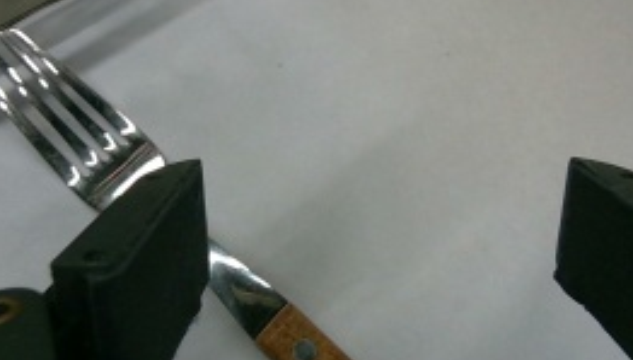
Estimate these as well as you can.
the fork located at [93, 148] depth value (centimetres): 14.7
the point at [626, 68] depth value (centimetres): 17.8
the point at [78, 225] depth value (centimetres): 14.3
